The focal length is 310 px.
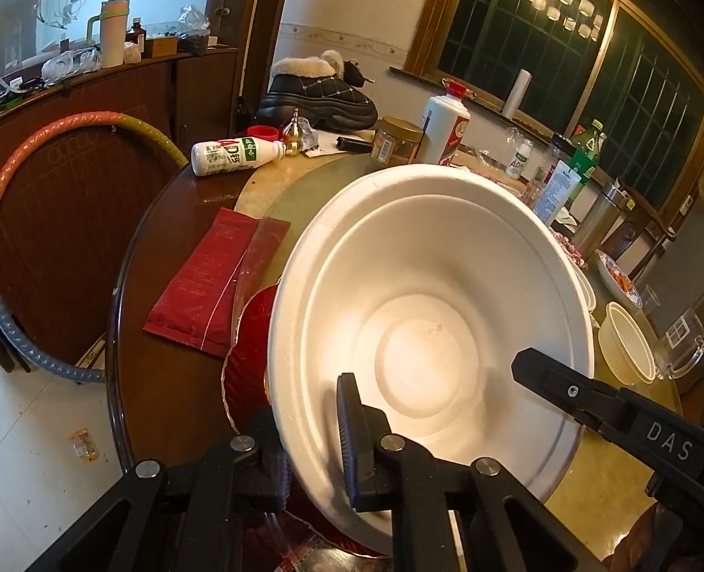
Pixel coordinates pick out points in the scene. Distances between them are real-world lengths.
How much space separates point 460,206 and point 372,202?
0.157 feet

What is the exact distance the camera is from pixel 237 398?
135 mm

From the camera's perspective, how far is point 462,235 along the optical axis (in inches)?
5.65

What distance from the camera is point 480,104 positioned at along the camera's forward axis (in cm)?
133.8

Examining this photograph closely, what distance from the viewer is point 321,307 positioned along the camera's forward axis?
11.1 centimetres

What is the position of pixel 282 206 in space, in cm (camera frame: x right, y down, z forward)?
(-8.0, -9.5, 35.6)

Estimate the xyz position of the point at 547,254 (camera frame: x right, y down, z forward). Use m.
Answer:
(0.098, -0.016, 0.134)

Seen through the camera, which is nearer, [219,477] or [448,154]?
[219,477]

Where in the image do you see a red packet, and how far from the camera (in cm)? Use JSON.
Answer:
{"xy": [210, 283], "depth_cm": 25.8}

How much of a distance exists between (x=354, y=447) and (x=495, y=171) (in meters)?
0.964

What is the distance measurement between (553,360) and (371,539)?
11.5cm

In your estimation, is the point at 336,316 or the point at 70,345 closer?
the point at 336,316

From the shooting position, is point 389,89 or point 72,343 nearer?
point 72,343

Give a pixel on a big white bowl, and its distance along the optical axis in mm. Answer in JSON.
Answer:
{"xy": [433, 299], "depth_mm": 158}

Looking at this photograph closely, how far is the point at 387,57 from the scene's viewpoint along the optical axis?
1356mm

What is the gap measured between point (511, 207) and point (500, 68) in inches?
71.98

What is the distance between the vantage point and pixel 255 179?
42.7 centimetres

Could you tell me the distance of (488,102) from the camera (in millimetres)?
1380

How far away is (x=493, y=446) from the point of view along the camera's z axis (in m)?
0.133
